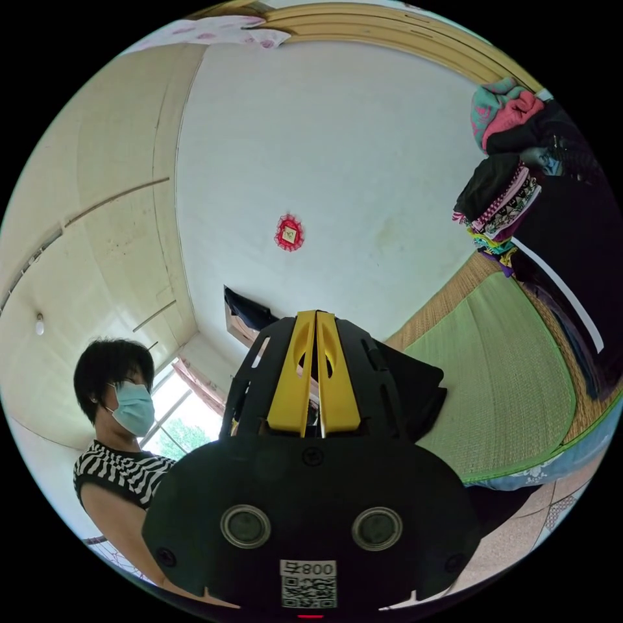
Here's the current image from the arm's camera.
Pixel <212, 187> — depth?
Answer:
60.6 in
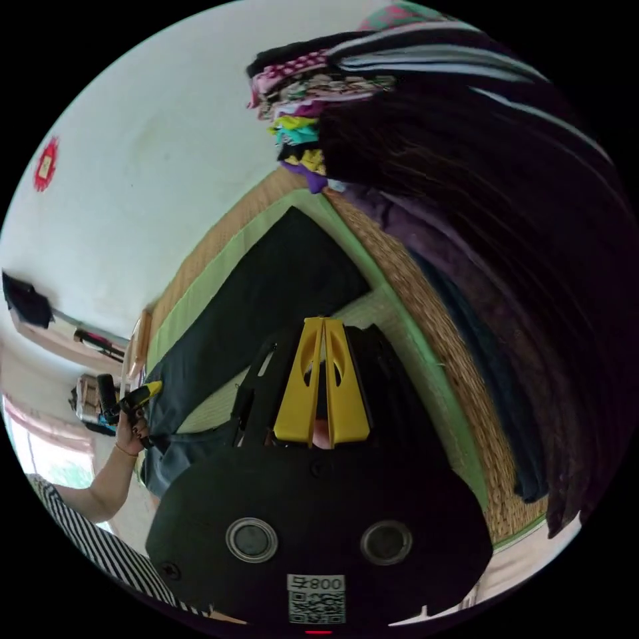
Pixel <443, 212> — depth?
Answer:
4.8 in
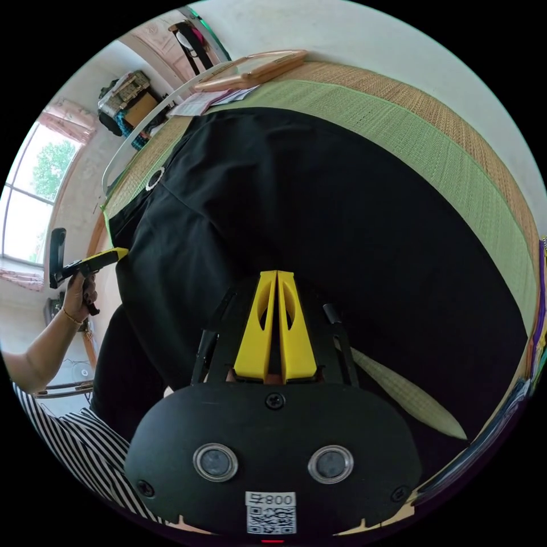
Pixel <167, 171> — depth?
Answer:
12.8 in
